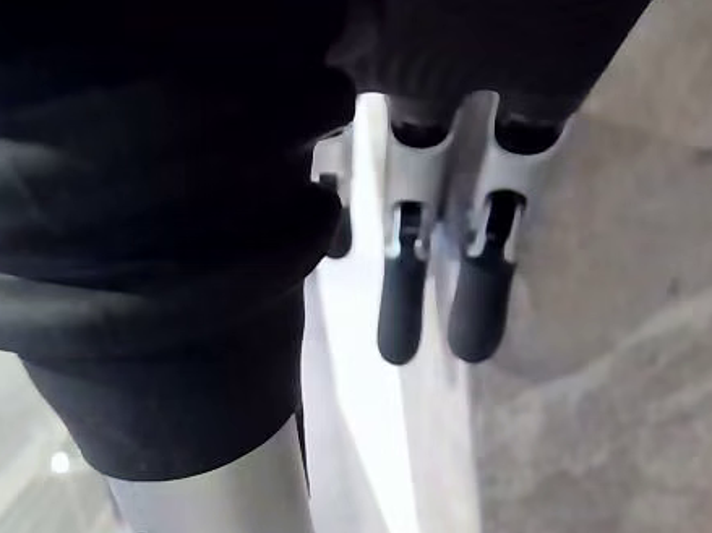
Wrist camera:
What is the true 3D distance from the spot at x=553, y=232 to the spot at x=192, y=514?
Close to 11.6cm.
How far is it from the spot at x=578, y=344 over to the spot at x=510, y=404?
Best guess: 2.8cm.
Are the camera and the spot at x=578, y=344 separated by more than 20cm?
no
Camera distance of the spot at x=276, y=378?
I'd say 7.1cm.
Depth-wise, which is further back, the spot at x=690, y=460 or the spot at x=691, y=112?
The spot at x=690, y=460, I'd say.
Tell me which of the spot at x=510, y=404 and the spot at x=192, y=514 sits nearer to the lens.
The spot at x=192, y=514 is closest.
